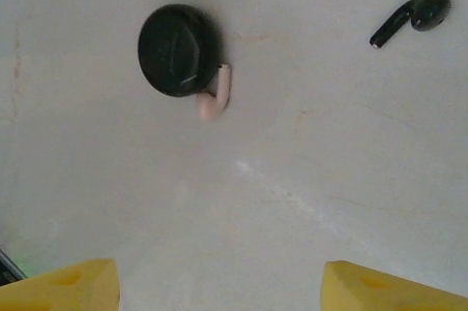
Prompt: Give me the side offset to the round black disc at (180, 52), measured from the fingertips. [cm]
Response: Around 2.0 cm left.

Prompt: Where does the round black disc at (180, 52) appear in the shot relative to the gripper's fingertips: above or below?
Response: The round black disc at (180, 52) appears above the gripper's fingertips in the shot.

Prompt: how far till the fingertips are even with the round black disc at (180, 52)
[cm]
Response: The round black disc at (180, 52): 13.6 cm.

